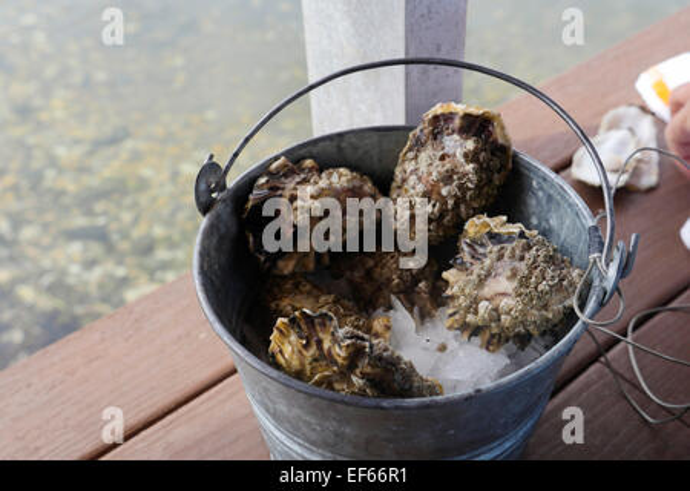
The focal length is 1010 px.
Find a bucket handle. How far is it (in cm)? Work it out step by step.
Position in the image: (597, 244)
Opposite edges: (256, 125), (637, 235)
Apparent span = √((637 − 256)² + (235 − 125)²) = 397 px
Physical span ≈ 22.8 cm
Depth = focal length × physical span ÷ apparent span = 1010 × 22.8 ÷ 397 = 58.0 cm
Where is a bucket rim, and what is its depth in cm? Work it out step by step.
Position in the image: (388, 401)
Opposite edges: (198, 293), (600, 309)
Apparent span = √((600 − 198)² + (309 − 293)²) = 402 px
Physical span ≈ 21.4 cm
Depth = focal length × physical span ÷ apparent span = 1010 × 21.4 ÷ 402 = 53.8 cm
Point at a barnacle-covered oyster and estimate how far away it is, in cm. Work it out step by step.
Position in the image: (344, 358)
Opposite edges: (273, 333), (440, 393)
Apparent span = √((440 − 273)² + (393 − 333)²) = 177 px
Physical span ≈ 10.0 cm
Depth = focal length × physical span ÷ apparent span = 1010 × 10.0 ÷ 177 = 57.1 cm
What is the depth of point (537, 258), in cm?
60.9
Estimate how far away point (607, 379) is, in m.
0.74
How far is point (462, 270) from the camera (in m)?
0.63
